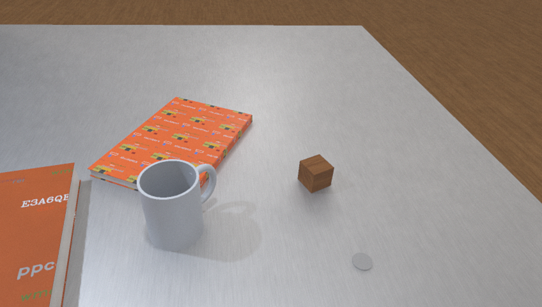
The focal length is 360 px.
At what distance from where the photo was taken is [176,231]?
424mm

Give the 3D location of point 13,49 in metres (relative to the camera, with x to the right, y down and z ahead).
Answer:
(-0.647, -0.261, 0.899)

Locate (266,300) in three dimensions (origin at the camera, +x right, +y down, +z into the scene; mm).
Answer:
(-5, 163, 398)

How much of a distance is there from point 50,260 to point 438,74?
266.9cm

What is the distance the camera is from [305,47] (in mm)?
1004

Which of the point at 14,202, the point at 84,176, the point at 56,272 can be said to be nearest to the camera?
the point at 56,272

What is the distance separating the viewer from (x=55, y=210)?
17.39 inches

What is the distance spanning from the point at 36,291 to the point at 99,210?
0.147 meters

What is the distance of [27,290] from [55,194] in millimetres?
141

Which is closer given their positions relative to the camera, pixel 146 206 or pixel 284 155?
pixel 146 206

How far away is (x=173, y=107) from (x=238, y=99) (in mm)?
139

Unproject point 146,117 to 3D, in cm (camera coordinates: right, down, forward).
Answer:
(-23.7, -6.9, 68.2)

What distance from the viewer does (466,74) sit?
2560 mm

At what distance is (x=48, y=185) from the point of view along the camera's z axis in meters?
0.475

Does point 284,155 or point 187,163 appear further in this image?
point 284,155

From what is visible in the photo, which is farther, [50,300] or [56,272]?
[56,272]

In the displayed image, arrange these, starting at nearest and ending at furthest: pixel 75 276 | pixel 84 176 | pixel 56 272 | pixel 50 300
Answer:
pixel 50 300, pixel 56 272, pixel 75 276, pixel 84 176

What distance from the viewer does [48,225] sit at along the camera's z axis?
423 mm

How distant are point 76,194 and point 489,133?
2.065 meters

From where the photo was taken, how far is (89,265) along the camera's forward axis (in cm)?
42.3

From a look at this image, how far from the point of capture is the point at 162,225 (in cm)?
41.5

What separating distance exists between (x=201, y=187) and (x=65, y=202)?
0.578 feet

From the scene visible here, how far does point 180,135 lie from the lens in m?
0.613
